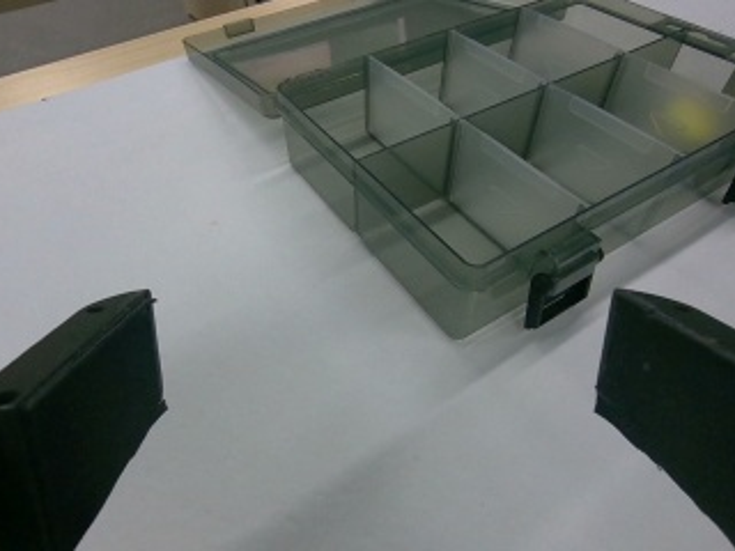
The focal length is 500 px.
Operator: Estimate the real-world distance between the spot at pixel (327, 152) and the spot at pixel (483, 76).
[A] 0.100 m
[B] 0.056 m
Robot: [A] 0.100 m
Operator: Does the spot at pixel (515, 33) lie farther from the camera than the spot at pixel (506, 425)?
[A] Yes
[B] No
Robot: [A] Yes
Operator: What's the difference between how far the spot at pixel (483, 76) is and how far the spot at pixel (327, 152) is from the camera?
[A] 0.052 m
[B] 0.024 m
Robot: [A] 0.052 m
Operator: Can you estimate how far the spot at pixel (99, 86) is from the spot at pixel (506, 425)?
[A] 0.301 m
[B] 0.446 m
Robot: [A] 0.301 m
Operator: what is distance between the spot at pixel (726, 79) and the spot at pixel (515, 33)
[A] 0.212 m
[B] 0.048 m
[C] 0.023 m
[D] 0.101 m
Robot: [D] 0.101 m
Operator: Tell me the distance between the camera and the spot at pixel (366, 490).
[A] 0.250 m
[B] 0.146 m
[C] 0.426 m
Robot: [B] 0.146 m
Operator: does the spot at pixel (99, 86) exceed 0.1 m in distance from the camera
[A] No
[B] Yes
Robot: [B] Yes
